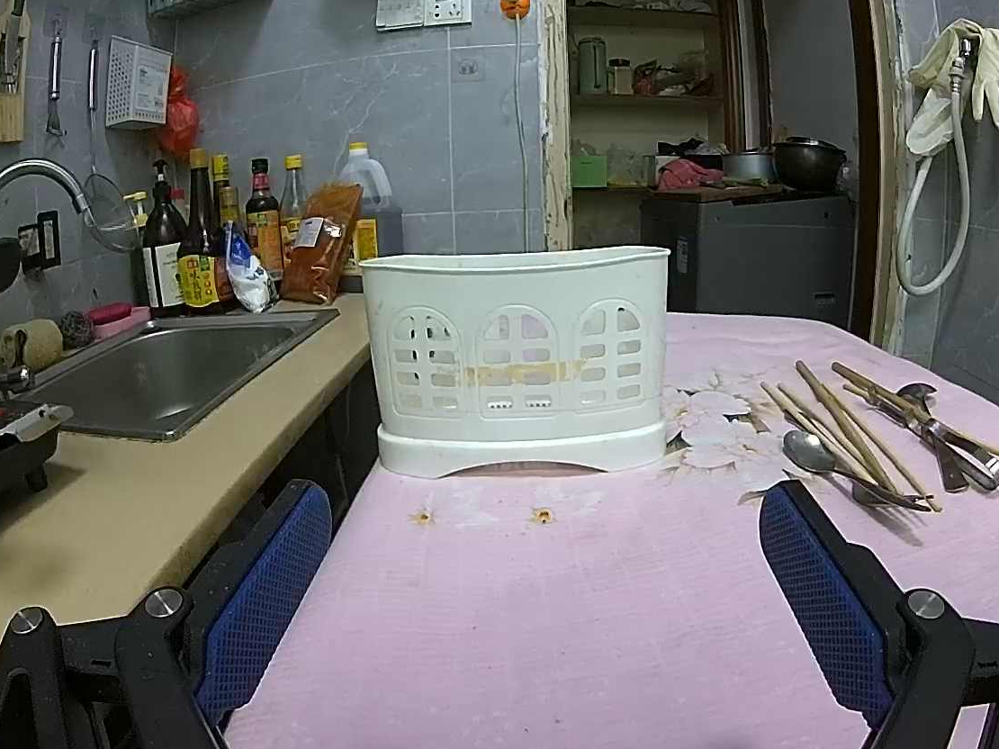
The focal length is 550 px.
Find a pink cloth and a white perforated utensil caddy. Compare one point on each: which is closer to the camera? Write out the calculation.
Pink cloth: pixel (493, 701), depth ~ 16.0 cm
White perforated utensil caddy: pixel (508, 356), depth ~ 30.7 cm
Compare the depths: 16.0 < 30.7
Closer to the camera: pink cloth
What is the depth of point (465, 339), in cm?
30.6
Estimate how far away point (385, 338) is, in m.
0.317
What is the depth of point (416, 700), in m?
0.159
